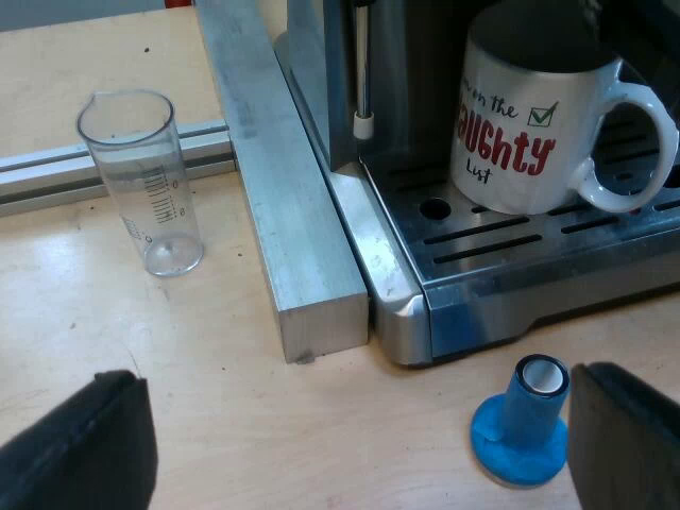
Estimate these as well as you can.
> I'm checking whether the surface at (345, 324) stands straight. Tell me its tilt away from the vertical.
Approximately 2 degrees.
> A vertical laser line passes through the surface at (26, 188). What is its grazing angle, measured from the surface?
Approximately 5 degrees.
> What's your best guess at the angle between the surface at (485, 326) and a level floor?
Approximately 84 degrees.
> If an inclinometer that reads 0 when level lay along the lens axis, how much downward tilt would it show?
Approximately 48 degrees.
